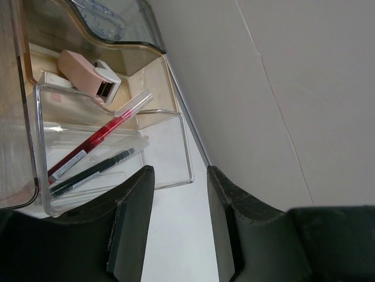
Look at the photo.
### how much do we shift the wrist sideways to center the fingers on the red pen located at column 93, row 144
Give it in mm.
71 mm left

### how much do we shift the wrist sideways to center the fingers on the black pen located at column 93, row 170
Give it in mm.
83 mm left

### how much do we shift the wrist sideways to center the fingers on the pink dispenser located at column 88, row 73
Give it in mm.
79 mm left

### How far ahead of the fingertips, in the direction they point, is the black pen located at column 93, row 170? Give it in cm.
3.3 cm

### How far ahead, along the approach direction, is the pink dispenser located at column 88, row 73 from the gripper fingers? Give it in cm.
8.8 cm

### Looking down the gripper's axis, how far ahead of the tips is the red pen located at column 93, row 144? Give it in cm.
3.3 cm

